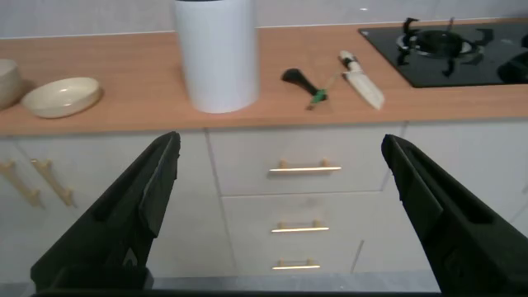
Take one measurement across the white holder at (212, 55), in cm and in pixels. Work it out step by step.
Real size ≈ 11.7 cm
Endpoints: (181, 58), (257, 52)
Apparent size = √((257 - 181)² + (58 - 52)²) = 76 px
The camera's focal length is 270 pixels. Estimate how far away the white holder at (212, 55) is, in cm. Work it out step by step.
Depth = focal length · real size / apparent size = 270 · 11.7 / 76 = 41.6 cm
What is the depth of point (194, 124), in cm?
43.6
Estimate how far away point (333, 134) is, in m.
0.472
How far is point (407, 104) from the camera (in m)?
0.462
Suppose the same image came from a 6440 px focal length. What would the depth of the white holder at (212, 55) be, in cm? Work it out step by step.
Depth = focal length · real size / apparent size = 6440 · 11.7 / 76 = 991.4 cm
